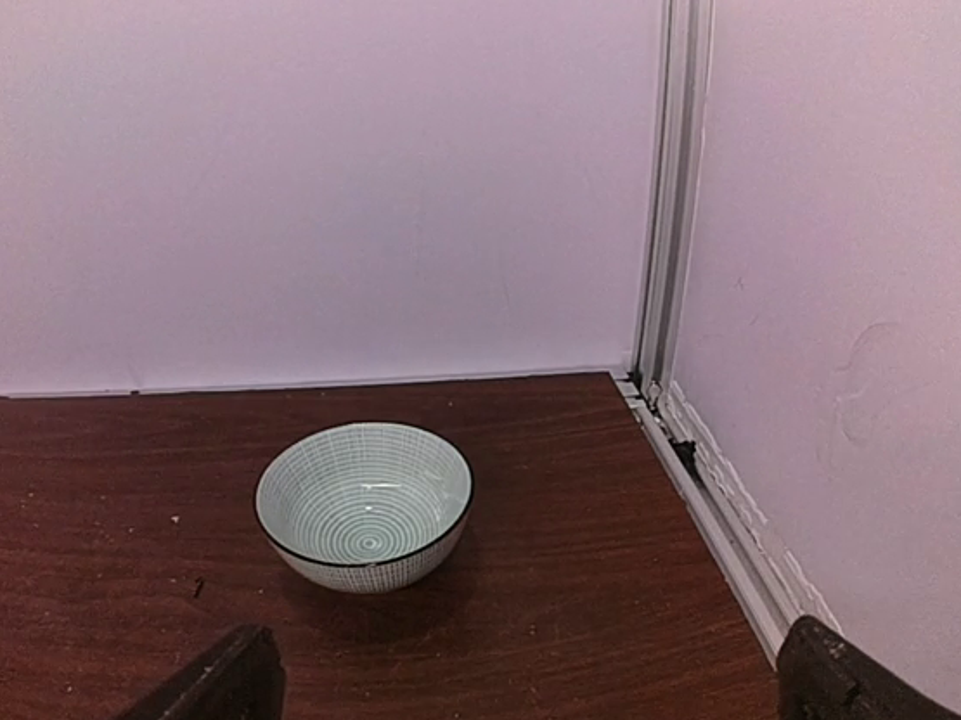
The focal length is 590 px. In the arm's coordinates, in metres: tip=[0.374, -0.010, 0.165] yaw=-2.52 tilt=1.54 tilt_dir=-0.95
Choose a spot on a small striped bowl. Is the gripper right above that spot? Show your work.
Small striped bowl: at (361, 504)
Spot straight below the gripper: below the picture
Offset right in the picture ≈ -0.088 m
Offset up in the picture ≈ 0.184 m
Picture right, in the arm's axes = (cos(yaw), sin(yaw)) = (cos(-2.52), sin(-2.52)) = (-0.813, -0.582)
Picture up, in the arm's axes = (-sin(yaw), cos(yaw)) = (0.582, -0.813)
Move = offset right · picture right + offset up · picture up = -0.088 · (-0.813, -0.582) + 0.184 · (0.582, -0.813) = (0.179, -0.098) m
Goal = tip + move = (0.374, -0.010) + (0.179, -0.098) = (0.553, -0.108) m
Distance to move = √(0.179² + (-0.098)²) = 0.204 m
Lined up (within 0.02 m)? 0.204 ≥ 0.02, so no
